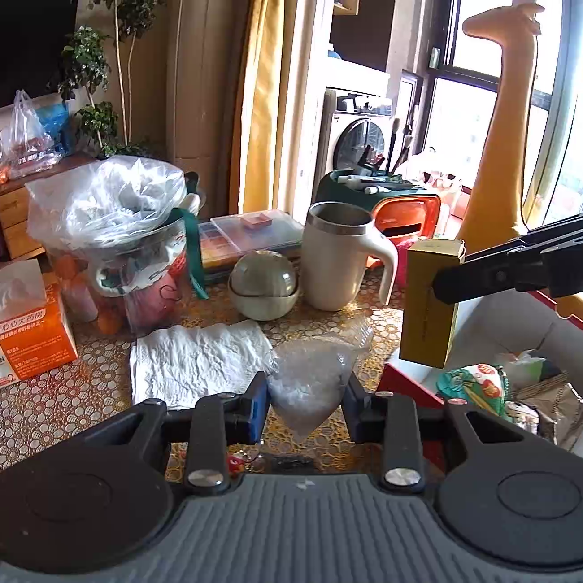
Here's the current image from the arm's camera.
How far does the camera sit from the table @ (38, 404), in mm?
around 277 millimetres

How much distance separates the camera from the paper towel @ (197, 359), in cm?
around 36.9 centimetres

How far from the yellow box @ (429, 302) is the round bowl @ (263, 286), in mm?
around 252 millimetres

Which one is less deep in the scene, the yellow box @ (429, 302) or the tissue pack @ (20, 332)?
the yellow box

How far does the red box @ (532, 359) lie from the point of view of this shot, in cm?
around 33.4 centimetres

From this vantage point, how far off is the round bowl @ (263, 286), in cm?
around 39.8 centimetres

